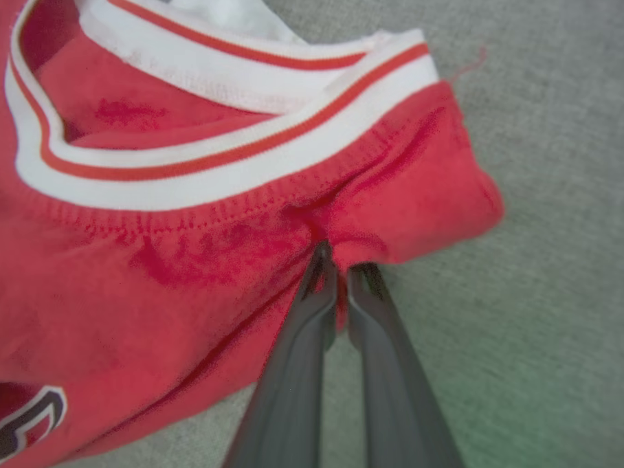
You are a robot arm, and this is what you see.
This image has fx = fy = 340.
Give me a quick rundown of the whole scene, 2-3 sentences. A red jersey-like garment with white trim and a red stripe lies bunched up on a grey fabric-like surface. Two dark gripper fingers reach in from the bottom and meet at a fold of the red cloth. Part of a dark marking with a white outline shows at the lower left.
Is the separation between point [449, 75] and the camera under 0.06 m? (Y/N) N
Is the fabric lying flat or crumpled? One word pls Crumpled
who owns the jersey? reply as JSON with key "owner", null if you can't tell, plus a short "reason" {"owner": null, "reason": "The photo doesn't show who it belongs to."}
